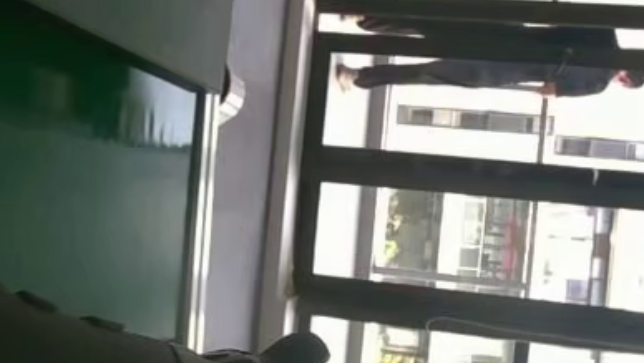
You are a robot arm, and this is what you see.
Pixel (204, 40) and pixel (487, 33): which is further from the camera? Pixel (487, 33).
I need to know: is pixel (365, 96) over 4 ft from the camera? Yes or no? Yes.
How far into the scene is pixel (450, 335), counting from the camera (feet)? Approx. 9.2 ft.
